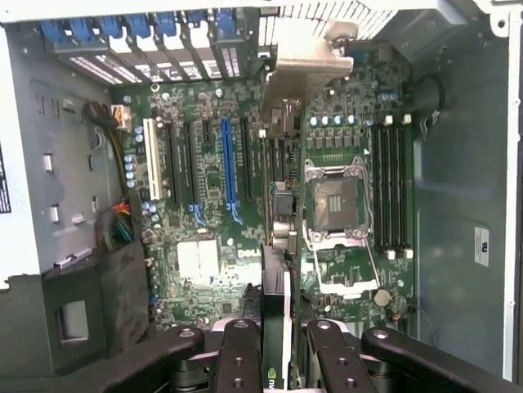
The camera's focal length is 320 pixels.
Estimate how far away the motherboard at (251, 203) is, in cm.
36.0
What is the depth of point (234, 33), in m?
0.239
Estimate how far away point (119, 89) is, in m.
0.346
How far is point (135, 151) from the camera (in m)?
0.353
